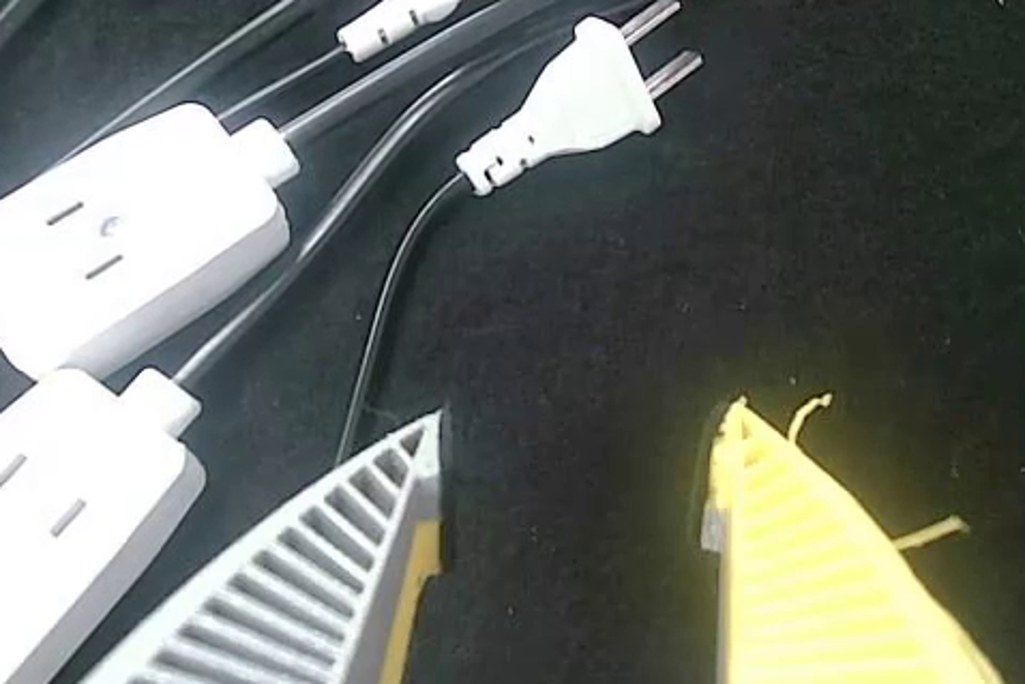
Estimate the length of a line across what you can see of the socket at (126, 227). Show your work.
Real size ≈ 3.4 cm
Edge pixels: (83, 153), (185, 327)
Apparent size = √((185 - 83)² + (327 - 153)²) = 202 px
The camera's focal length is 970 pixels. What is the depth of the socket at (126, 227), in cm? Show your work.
Depth = focal length × real size / apparent size = 970 × 3.4 / 202 = 16.3 cm
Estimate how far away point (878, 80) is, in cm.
21.3
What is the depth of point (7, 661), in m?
0.144
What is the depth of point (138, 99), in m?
0.192
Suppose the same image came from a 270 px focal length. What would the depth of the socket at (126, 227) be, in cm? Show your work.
Depth = focal length × real size / apparent size = 270 × 3.4 / 202 = 4.5 cm
